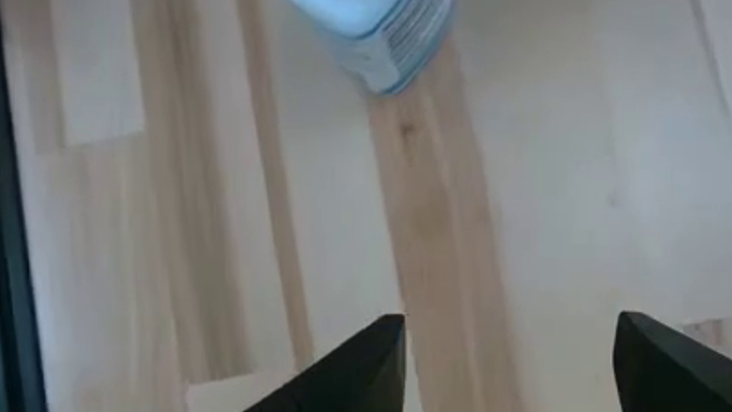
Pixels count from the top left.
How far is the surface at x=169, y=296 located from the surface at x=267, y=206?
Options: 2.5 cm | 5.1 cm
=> 5.1 cm
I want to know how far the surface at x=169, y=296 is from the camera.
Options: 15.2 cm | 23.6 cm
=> 23.6 cm
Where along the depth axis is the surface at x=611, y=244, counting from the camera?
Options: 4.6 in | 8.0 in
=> 8.0 in
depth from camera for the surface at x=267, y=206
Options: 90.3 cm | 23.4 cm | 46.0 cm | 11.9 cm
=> 23.4 cm
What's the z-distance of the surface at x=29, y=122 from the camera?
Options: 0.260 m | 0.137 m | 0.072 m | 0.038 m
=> 0.260 m
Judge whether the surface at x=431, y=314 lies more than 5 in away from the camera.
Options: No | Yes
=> Yes
